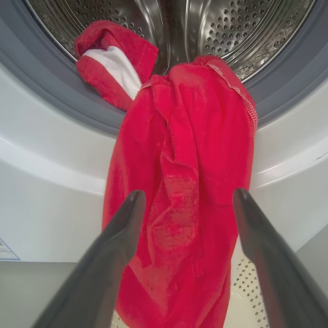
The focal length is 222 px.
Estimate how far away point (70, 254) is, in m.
0.374
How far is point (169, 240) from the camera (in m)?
0.199
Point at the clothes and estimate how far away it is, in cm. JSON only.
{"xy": [178, 182], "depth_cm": 18.3}
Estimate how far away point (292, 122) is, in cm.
22.5
